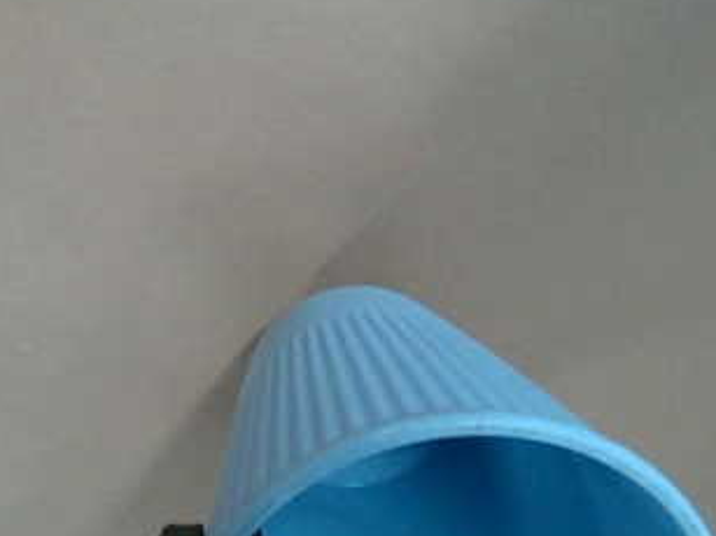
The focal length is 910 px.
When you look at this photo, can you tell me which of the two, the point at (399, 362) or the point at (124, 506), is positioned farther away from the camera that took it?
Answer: the point at (124, 506)
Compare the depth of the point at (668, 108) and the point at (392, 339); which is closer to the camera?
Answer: the point at (392, 339)
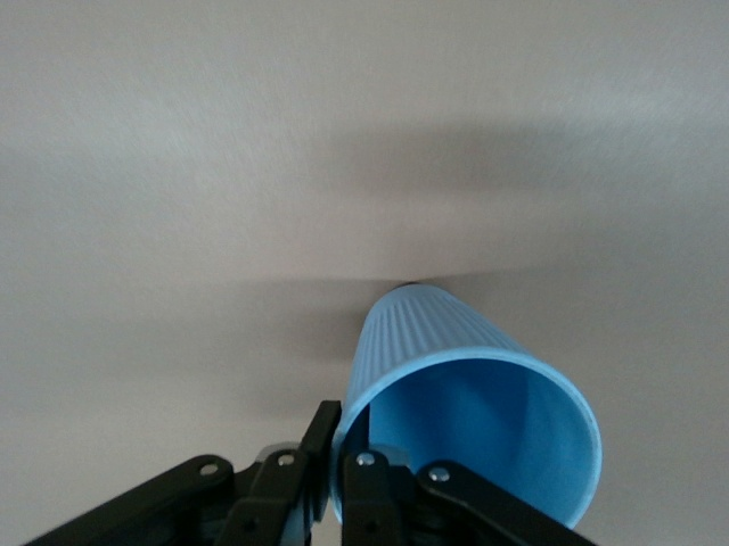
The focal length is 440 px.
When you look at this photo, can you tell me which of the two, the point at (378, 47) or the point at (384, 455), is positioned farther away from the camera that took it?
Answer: the point at (378, 47)
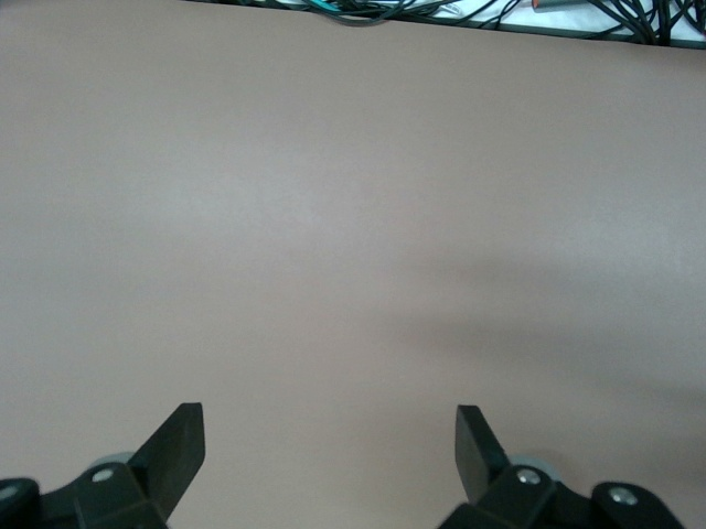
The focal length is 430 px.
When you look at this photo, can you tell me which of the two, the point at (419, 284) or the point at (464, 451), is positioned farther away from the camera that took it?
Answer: the point at (419, 284)
